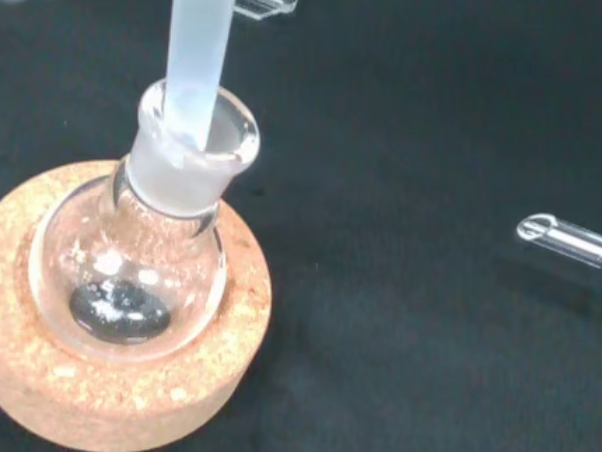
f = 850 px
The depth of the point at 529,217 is 31.5 centimeters.
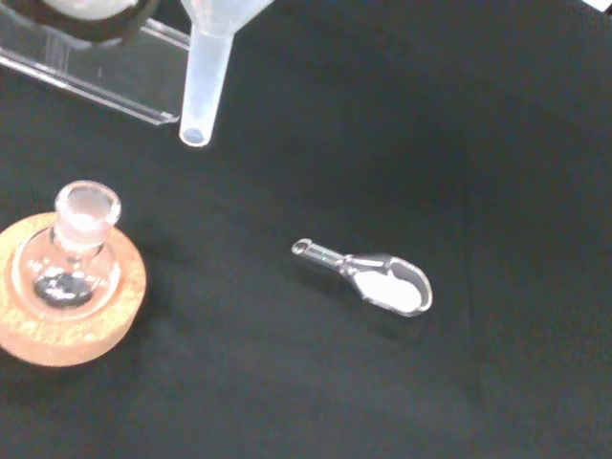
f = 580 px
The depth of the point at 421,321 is 42.9 centimeters.
